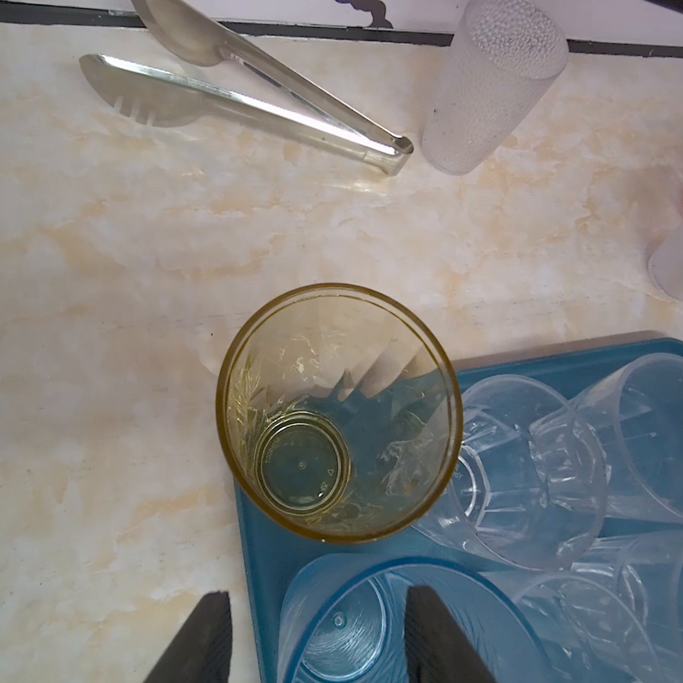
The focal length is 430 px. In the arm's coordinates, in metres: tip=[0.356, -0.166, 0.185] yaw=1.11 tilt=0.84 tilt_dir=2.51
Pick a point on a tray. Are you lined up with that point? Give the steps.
Tray: pixel (258, 558)
Where the gripper would land if it went straight down: (261, 573)
Offset right in the image ≈ -0.002 m
Offset up in the image ≈ 0.008 m
Image right, in the arm's axes = (cos(yaw), sin(yaw)) = (cos(1.11), sin(1.11)) = (0.445, 0.896)
Image up, in the arm's axes = (-sin(yaw), cos(yaw)) = (-0.896, 0.445)
Move = offset right × image right + offset up × image up = -0.002 × (0.445, 0.896) + 0.008 × (-0.896, 0.445) = (-0.008, 0.002) m
New position = tip + move = (0.356, -0.166) + (-0.008, 0.002) = (0.348, -0.164) m
Length of the move = √((-0.008)² + 0.002²) = 0.008 m
Lined up (within 0.02 m)? 0.008 < 0.02, so yes
